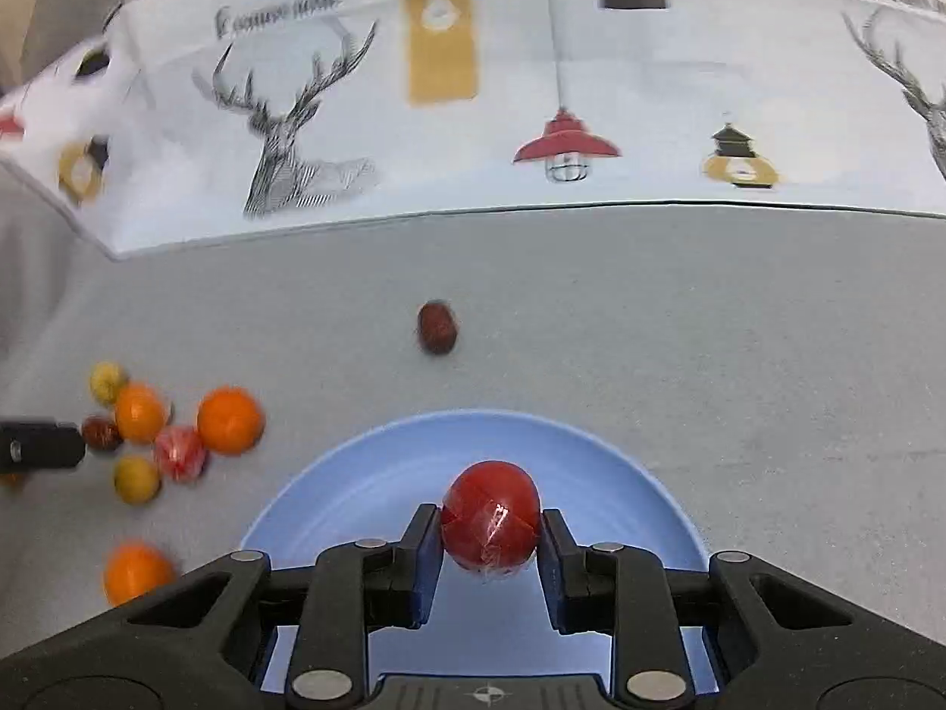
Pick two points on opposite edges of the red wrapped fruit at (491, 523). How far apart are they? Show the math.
Real span: about 3.0 cm
Opposite edges: (491, 460), (491, 573)
Span in pixels = 573 - 460 = 113 px
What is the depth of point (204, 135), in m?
0.48
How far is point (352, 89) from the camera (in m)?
0.44
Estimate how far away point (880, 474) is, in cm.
23.0
